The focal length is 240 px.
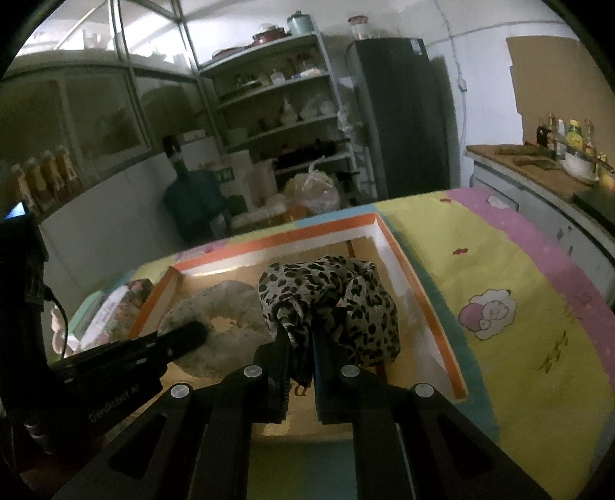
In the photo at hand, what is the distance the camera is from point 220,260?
0.305 m

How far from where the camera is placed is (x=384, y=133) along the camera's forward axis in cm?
144.8

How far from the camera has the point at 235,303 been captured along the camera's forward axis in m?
0.180

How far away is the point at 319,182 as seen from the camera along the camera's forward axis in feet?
3.176

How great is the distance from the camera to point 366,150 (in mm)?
1851

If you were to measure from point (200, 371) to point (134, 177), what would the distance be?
37.53 inches

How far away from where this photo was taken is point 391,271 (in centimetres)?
22.0

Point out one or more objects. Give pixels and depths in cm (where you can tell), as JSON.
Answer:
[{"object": "pastel cartoon-print cloth", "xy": [511, 292]}, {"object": "leopard-print scrunchie", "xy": [331, 296], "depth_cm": 12.3}]

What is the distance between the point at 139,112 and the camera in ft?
2.753

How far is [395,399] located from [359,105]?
6.864ft

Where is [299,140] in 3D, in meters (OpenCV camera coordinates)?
(-0.025, -1.051, 1.864)

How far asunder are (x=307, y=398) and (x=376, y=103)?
68.97 inches

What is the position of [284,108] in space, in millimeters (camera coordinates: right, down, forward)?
(-142, -1191, 1554)

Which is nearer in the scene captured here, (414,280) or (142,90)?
(414,280)

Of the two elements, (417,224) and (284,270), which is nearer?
(284,270)

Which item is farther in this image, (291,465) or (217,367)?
(217,367)

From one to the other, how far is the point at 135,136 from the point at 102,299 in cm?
106.7

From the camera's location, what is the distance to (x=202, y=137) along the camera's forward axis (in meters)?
1.413
